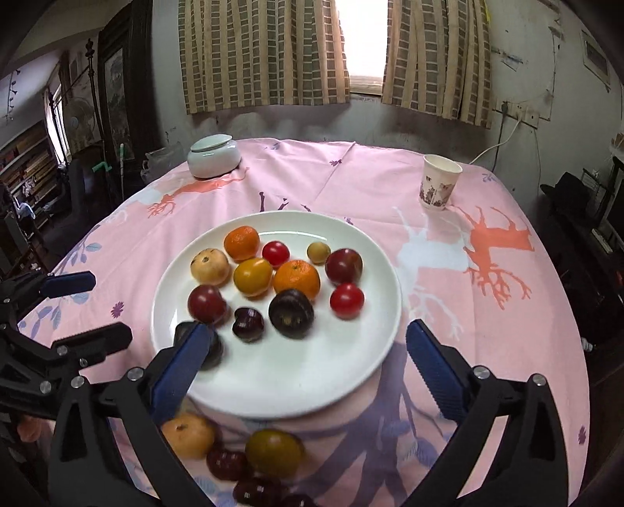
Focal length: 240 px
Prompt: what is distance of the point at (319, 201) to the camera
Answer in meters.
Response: That's 0.411 meters.

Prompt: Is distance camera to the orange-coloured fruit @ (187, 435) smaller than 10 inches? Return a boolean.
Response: true

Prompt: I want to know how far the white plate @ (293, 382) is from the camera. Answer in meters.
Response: 0.180 meters.

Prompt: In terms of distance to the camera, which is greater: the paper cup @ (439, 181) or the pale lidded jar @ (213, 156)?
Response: The pale lidded jar sits farther back.

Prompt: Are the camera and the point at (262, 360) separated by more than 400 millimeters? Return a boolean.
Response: false

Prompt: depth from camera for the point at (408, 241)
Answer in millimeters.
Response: Estimated at 315 millimeters.

